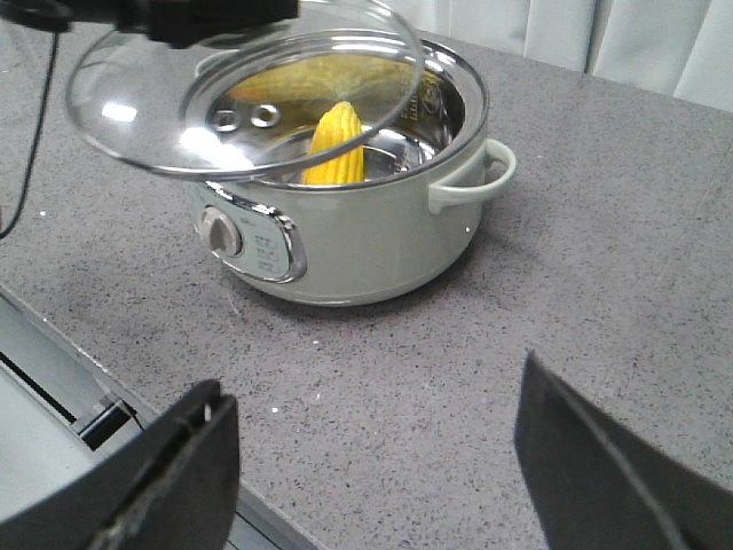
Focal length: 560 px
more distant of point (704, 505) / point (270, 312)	Point (270, 312)
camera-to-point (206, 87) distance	46.0 centimetres
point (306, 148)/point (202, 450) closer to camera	Point (202, 450)
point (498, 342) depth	43.1 centimetres
